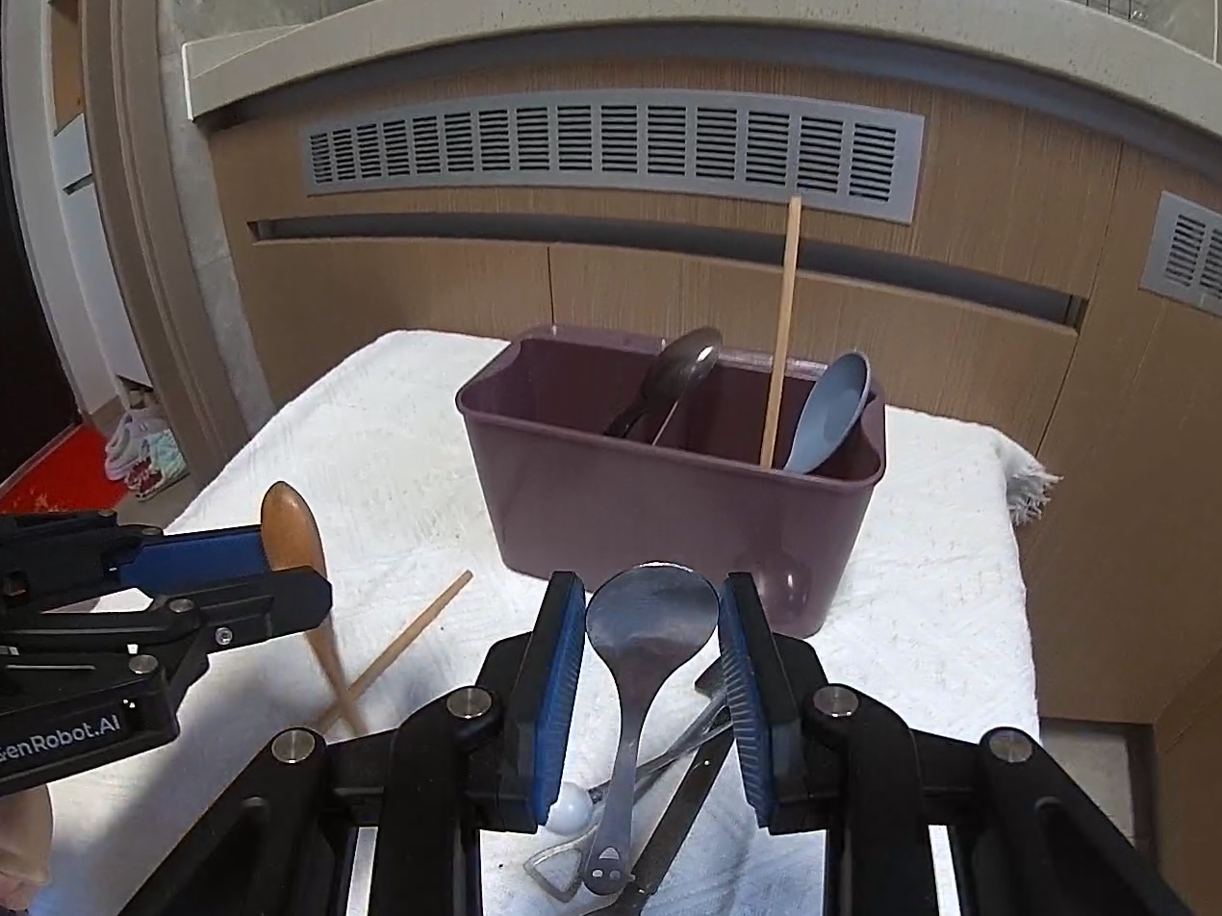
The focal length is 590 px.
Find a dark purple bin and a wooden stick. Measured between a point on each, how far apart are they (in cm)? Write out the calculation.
Dark purple bin: at (582, 501), depth ≈ 26.4 cm
Wooden stick: at (790, 267), depth ≈ 27.1 cm
Difference across the image ≈ 14.7 cm
Depth difference = 27.1 − 26.4 = 0.7 cm
Straight-line distance = √(difference across the image² + depth difference²) = √(14.7² + 0.7²) = 14.7 cm
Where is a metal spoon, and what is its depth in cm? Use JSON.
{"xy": [651, 618], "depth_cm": 13.0}
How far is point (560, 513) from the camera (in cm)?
27.3
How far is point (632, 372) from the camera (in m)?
0.305
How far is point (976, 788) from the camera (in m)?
0.061
